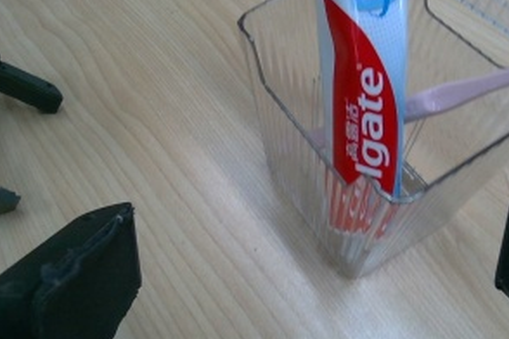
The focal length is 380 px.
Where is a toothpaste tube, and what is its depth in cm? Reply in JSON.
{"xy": [360, 11], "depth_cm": 14.6}
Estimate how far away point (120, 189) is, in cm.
24.6
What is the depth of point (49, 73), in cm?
30.1
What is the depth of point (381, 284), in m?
0.21
